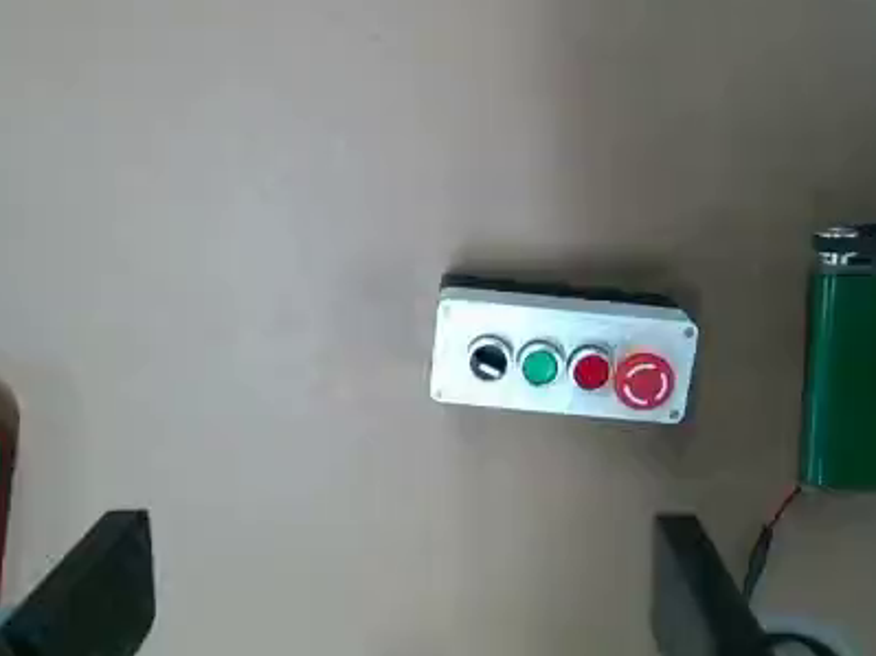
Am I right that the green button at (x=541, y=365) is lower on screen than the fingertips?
no
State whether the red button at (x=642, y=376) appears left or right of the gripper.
right
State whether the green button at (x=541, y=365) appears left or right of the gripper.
right
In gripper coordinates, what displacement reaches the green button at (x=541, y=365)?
5.8 cm to the right, 7.2 cm down, 38.7 cm forward
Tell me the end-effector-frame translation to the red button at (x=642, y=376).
12.2 cm to the right, 7.7 cm down, 38.1 cm forward
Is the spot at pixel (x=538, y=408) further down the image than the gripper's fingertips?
no
